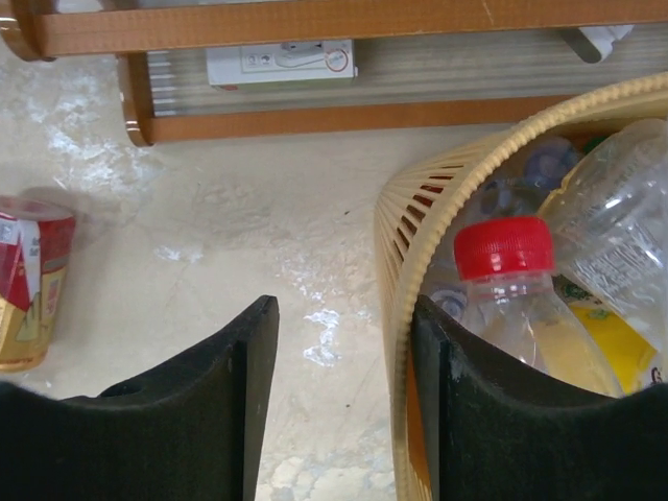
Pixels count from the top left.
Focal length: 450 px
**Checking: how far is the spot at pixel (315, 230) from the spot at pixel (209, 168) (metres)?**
0.110 metres

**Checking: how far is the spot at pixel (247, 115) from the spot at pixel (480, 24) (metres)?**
0.204 metres

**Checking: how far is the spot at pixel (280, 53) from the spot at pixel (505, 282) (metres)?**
0.268 metres

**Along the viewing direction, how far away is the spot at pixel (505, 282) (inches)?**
5.7 inches

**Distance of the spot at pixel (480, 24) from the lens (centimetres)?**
24.1 centimetres

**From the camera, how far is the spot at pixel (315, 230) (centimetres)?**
42.2 centimetres

